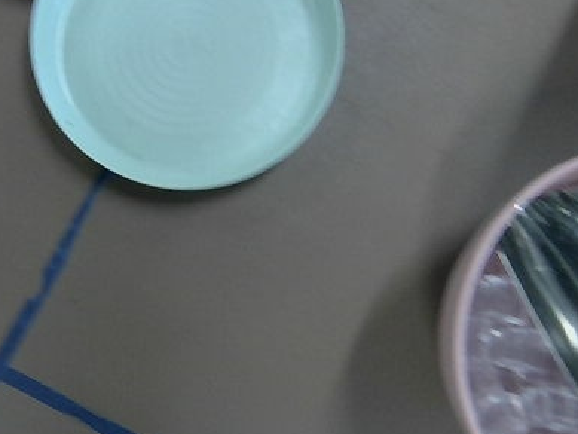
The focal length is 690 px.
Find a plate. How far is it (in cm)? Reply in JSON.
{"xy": [187, 33], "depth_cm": 42.5}
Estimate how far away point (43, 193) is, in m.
0.418
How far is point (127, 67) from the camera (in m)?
0.421
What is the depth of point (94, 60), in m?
0.421
